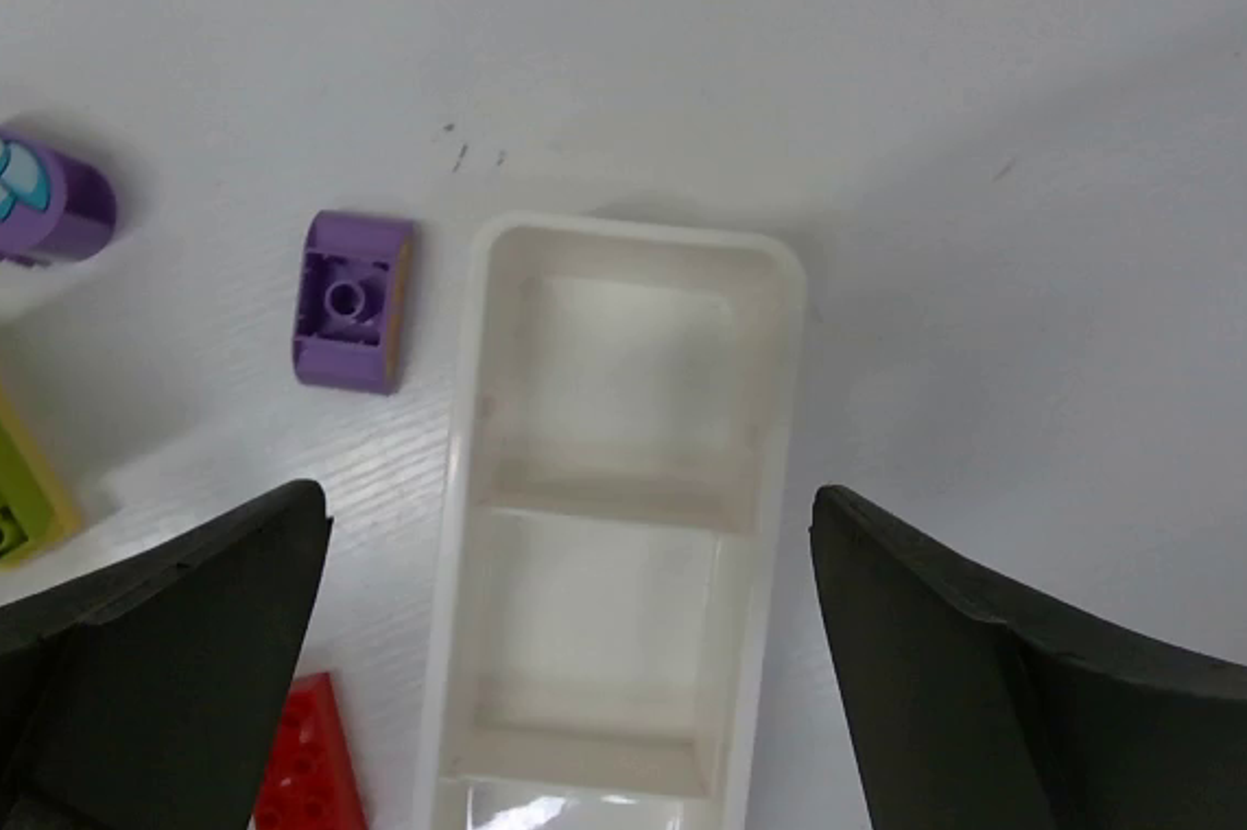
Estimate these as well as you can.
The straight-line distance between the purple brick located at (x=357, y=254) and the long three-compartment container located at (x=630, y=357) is 100 millimeters.
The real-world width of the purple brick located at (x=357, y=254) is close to 34 millimeters.
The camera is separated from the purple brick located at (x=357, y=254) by 288 millimeters.
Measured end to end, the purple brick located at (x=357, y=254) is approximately 59 millimeters.
